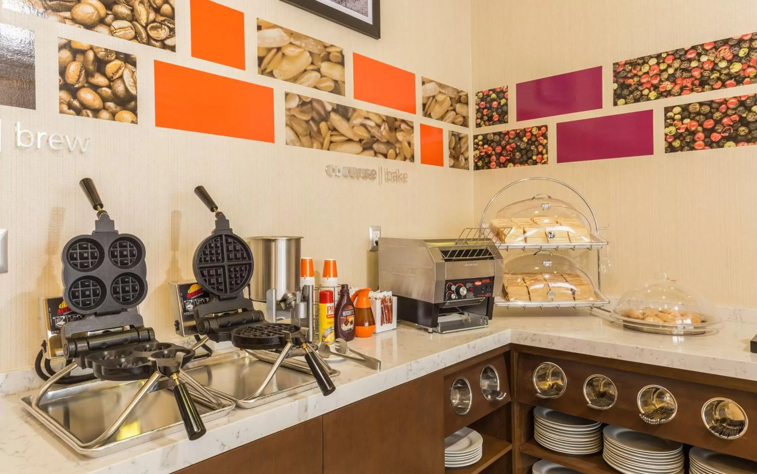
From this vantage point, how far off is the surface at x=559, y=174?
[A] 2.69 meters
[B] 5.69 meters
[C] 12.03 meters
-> [A] 2.69 meters
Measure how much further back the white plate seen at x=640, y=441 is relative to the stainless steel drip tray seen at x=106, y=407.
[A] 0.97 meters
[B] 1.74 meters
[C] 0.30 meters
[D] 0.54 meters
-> [D] 0.54 meters
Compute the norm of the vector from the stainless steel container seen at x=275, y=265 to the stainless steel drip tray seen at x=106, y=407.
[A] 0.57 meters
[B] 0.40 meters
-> [A] 0.57 meters
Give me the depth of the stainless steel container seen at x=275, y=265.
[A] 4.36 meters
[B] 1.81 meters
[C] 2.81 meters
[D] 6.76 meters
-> [B] 1.81 meters
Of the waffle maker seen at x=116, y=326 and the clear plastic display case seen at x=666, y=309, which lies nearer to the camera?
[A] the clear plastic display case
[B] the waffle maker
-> [B] the waffle maker
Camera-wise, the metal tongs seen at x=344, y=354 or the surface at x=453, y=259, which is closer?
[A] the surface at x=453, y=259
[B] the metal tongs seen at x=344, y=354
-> [B] the metal tongs seen at x=344, y=354
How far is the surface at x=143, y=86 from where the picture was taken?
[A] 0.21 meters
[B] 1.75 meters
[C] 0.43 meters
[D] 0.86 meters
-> [B] 1.75 meters
